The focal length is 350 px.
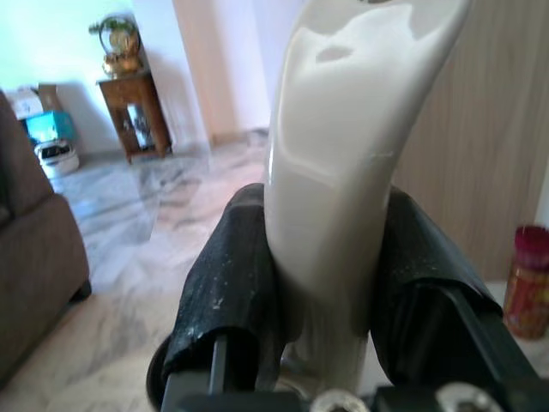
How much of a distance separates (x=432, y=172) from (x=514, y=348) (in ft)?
2.979

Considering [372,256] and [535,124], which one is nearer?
[372,256]

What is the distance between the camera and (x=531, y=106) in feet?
2.633

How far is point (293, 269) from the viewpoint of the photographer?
6.1 centimetres

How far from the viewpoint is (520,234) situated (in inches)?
32.25

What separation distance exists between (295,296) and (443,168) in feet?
3.074

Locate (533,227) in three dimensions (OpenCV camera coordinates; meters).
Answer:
(0.610, 0.058, 0.817)

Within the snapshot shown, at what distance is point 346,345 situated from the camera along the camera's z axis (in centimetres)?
7.0

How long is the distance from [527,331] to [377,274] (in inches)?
42.63

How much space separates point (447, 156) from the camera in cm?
87.2

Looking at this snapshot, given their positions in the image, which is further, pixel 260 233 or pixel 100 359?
pixel 100 359

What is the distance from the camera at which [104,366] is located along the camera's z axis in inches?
42.08

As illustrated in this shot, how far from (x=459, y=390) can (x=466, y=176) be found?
95.1cm

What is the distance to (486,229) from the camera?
3.191ft

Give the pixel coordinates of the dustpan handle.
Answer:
[338, 171]

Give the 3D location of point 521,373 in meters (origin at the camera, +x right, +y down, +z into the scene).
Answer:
(0.048, 0.033, 0.067)

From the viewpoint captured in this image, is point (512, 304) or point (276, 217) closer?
point (276, 217)

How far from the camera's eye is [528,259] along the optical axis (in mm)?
804
